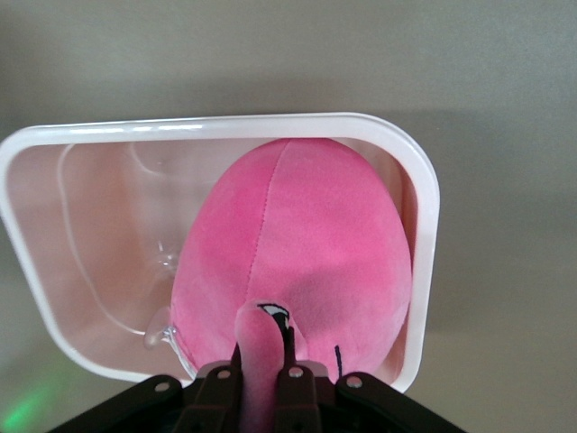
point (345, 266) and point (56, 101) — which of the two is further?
point (56, 101)

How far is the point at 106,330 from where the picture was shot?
354 millimetres

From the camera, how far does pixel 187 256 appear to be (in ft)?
0.617

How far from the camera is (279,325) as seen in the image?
13.2 cm

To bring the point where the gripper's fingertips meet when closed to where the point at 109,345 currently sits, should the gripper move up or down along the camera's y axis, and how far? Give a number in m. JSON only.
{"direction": "down", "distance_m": 0.067}

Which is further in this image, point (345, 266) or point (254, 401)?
point (345, 266)

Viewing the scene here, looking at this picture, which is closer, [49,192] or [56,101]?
[49,192]

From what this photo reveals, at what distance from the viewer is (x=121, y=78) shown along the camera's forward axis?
1.176ft

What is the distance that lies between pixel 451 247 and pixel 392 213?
0.194 metres

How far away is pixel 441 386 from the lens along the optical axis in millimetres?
439

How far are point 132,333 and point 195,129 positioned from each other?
0.253 metres

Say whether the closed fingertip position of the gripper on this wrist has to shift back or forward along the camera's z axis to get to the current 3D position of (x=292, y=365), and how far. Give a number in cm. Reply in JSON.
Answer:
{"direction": "back", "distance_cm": 4.2}

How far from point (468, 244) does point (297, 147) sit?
0.810 ft

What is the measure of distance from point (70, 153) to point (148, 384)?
27.2cm

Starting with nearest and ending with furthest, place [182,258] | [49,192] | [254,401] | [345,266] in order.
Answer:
[254,401] < [345,266] < [182,258] < [49,192]

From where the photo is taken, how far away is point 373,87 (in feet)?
1.040

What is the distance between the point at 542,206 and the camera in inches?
13.02

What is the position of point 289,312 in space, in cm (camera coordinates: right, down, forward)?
(0.0, 4.0, 14.8)

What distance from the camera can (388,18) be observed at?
11.58 inches

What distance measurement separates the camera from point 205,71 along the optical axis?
339 mm

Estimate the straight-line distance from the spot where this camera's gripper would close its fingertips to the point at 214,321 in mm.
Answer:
27

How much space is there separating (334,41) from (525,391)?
17.88 inches

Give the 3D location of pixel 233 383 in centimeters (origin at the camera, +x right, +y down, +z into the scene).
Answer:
(-1.8, 5.3, 11.1)

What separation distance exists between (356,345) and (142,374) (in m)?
0.242

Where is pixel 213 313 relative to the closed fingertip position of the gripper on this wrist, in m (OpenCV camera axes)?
(-0.026, -0.014, 0.001)

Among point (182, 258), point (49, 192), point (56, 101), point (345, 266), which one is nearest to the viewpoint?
point (345, 266)

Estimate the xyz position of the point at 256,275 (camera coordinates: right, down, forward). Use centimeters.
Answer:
(-1.5, 2.6, 15.8)
